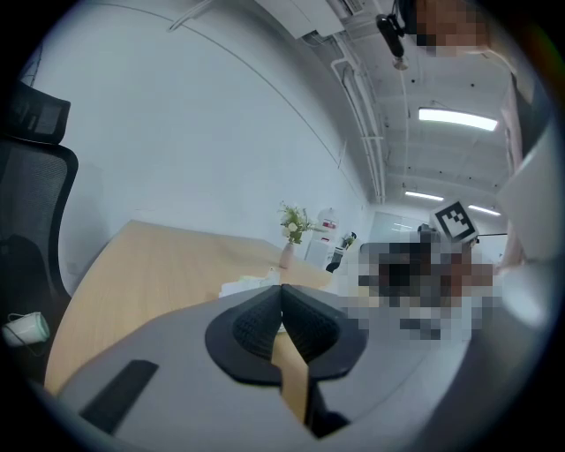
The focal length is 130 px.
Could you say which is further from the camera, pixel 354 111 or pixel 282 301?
pixel 354 111

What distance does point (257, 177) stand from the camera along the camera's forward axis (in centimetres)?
101.6

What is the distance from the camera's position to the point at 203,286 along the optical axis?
0.301 m

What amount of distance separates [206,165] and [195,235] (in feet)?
1.423

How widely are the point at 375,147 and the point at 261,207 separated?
2.392 metres

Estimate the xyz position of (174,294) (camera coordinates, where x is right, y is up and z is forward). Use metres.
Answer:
(-0.237, -0.160, 0.227)

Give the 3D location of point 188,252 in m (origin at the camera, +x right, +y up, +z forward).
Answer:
(-0.367, -0.117, 0.458)

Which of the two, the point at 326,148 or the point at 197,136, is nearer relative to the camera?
the point at 197,136

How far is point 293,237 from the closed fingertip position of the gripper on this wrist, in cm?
47.9

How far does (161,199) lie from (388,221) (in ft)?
17.922

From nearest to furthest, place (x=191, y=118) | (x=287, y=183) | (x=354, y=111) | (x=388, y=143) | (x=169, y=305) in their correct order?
(x=169, y=305), (x=191, y=118), (x=287, y=183), (x=354, y=111), (x=388, y=143)

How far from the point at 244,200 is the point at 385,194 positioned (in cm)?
503.4

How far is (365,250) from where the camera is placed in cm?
19.8

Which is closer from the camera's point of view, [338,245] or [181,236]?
[181,236]

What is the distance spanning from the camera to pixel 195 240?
60.4 cm

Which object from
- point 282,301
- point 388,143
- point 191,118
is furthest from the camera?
point 388,143

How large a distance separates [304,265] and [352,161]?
101.04 inches

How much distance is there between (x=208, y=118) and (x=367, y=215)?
16.038ft

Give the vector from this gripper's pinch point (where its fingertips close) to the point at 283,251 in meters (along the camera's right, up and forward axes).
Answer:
(0.004, -0.086, 0.528)

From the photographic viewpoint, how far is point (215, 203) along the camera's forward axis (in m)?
0.832

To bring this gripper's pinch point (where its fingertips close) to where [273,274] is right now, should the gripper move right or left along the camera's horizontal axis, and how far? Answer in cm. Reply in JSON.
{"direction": "left", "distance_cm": 2.5}

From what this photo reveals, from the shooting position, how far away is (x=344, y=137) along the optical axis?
200.0cm

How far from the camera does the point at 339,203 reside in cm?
224.7

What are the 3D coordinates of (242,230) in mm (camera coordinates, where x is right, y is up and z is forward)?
(-307, -65, 1020)

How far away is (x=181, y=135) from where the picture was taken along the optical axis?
1.902 feet

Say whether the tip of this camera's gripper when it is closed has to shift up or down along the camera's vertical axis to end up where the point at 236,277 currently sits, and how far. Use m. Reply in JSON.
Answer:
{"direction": "down", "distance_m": 0.130}

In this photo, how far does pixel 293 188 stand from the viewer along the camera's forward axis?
133.9 centimetres
